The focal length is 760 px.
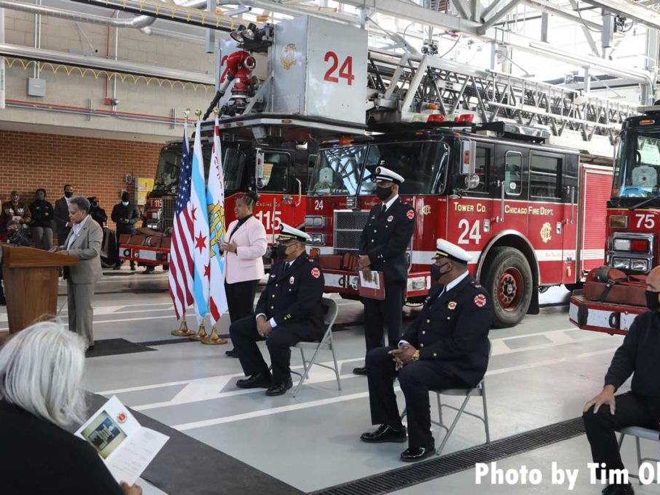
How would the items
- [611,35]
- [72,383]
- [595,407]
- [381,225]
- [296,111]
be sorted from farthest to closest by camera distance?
[611,35], [296,111], [381,225], [595,407], [72,383]

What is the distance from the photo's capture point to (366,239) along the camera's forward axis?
6982 millimetres

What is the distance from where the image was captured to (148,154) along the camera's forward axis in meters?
19.4

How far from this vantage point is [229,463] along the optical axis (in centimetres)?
448

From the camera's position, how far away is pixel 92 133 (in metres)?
17.6

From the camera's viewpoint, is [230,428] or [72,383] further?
[230,428]

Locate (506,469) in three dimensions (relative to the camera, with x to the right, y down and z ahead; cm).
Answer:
(105, 132, 453)

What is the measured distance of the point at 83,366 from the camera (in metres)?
2.13

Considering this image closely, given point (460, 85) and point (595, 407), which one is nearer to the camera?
point (595, 407)

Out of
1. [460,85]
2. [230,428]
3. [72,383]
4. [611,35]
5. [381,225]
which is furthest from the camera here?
[611,35]

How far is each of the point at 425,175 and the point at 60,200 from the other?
9.42m

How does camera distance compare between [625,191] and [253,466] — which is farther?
[625,191]

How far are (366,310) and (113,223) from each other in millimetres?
13517

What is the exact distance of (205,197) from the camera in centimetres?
824

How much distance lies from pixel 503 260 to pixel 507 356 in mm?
1800

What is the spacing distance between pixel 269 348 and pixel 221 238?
2.24m

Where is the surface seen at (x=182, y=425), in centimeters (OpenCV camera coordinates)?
(-102, 123, 524)

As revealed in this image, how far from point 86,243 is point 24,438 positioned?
580 cm

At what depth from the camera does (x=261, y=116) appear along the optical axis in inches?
320

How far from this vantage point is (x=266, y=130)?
831 centimetres

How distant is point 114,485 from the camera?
2026 mm

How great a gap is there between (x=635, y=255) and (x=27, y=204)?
14.2m

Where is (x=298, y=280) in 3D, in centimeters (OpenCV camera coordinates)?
(-26, 26, 610)
